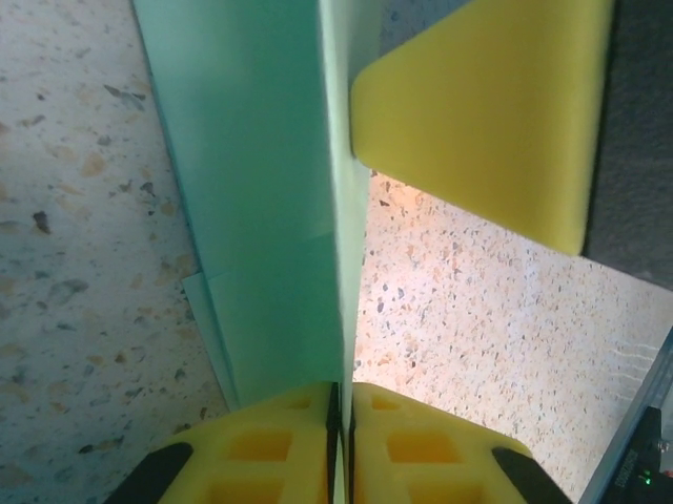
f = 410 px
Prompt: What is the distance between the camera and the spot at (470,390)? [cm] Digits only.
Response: 16.1

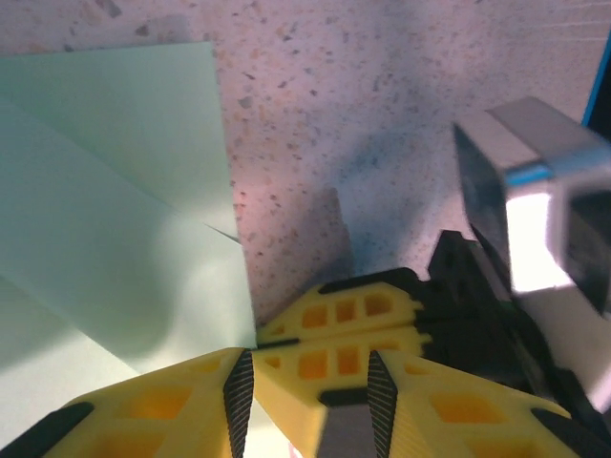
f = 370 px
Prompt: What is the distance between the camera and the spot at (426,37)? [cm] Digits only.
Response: 16.0

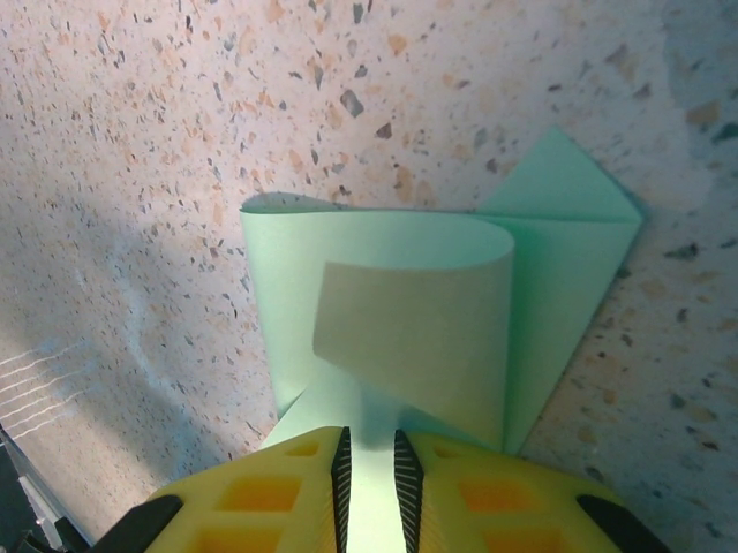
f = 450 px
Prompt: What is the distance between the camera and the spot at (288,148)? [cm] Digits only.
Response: 8.5

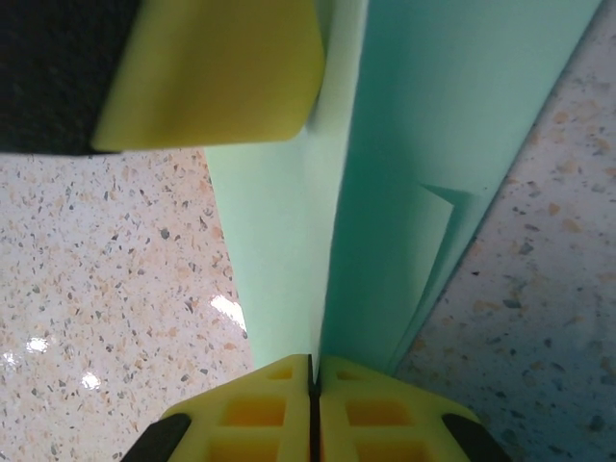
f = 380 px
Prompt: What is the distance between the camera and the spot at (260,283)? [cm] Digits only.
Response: 10.4

